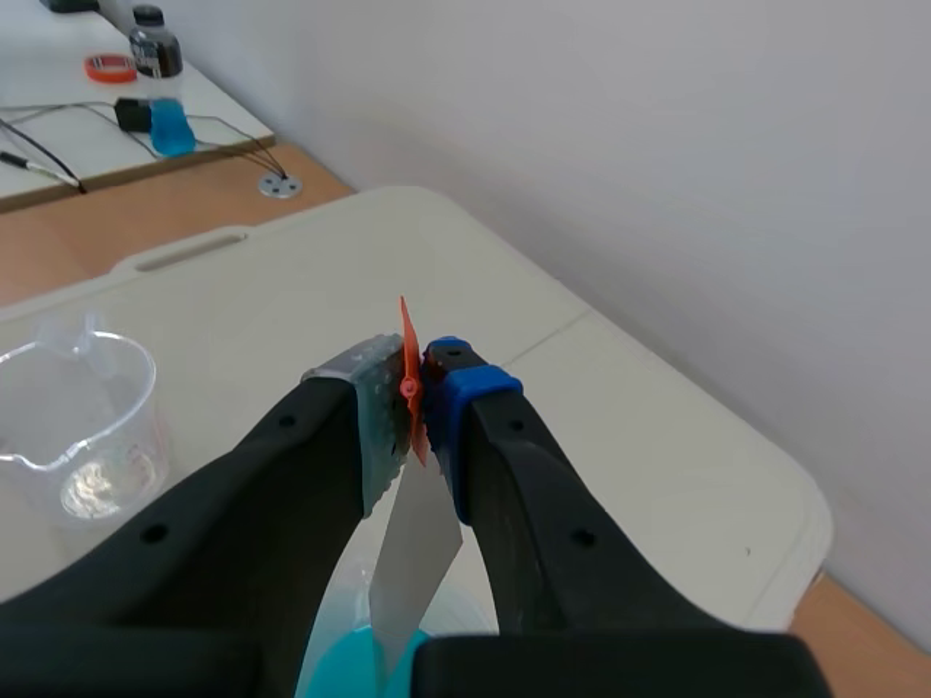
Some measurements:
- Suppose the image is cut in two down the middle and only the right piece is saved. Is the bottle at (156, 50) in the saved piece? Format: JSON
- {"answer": "no"}
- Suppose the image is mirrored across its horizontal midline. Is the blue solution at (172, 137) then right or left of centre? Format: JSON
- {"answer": "left"}
